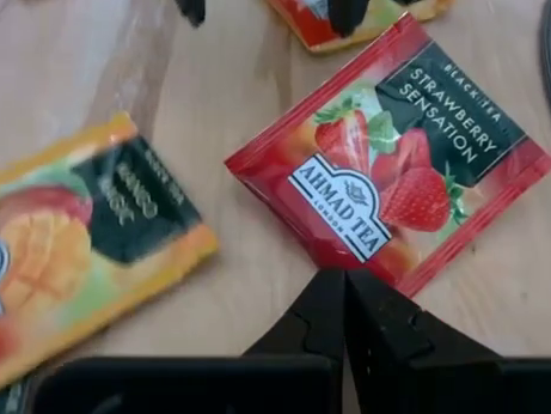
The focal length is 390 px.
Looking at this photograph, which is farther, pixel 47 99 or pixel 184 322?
pixel 47 99

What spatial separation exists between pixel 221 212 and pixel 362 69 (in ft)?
0.194

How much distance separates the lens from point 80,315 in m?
0.094

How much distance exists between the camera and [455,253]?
0.101m

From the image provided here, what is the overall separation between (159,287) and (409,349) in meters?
0.063

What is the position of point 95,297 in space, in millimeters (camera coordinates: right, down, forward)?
(-43, 22, 96)

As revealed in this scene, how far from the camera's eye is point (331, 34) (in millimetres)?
141

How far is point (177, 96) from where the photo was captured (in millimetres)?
128

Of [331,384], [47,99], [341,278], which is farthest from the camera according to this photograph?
[47,99]

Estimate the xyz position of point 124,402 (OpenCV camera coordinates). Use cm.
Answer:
(-1.4, 1.8, 3.7)

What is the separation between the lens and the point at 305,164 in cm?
10.6

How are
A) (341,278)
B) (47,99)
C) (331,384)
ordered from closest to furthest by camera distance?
(331,384) → (341,278) → (47,99)

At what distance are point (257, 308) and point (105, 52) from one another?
102mm

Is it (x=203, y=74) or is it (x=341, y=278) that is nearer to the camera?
(x=341, y=278)

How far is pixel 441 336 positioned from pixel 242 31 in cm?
12.3

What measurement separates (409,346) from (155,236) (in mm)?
69

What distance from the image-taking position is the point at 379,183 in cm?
10.4

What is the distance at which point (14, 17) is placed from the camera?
0.144m

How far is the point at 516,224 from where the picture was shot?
0.349ft

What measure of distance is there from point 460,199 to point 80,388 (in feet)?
0.320

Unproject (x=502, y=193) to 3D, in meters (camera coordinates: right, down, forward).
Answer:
(0.064, -0.004, 0.104)

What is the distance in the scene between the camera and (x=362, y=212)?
0.102m

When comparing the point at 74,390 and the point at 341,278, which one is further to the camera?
the point at 341,278
